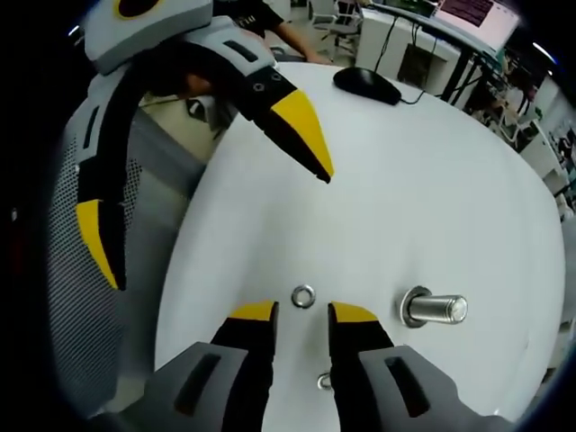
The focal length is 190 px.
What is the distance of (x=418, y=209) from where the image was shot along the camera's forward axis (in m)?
0.166

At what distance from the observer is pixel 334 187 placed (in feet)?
0.583

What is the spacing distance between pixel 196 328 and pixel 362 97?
353 millimetres

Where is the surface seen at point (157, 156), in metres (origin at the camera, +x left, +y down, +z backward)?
(0.138, -0.065, -0.148)

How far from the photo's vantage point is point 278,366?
0.404 feet

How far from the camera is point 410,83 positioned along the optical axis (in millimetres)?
1370

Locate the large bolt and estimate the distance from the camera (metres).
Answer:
(432,307), 0.092 metres

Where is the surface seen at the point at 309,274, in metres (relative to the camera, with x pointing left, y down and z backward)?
(-0.012, 0.044, -0.151)

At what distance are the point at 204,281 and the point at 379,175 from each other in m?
0.199

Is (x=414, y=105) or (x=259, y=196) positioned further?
(x=414, y=105)

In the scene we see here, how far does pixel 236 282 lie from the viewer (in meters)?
0.150

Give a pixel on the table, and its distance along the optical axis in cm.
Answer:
(432,208), 16.6 cm

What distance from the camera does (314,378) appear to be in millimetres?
118

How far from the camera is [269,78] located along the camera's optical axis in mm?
88

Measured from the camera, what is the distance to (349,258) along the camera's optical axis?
153 mm

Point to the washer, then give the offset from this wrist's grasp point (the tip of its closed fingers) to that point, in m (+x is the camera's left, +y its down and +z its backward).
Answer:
(304, 295), offset (-0.004, -0.002, -0.019)

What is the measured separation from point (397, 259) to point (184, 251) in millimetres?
199

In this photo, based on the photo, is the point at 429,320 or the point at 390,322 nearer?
the point at 429,320

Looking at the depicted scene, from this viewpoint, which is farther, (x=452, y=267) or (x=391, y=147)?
(x=391, y=147)

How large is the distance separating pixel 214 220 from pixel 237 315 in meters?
0.110
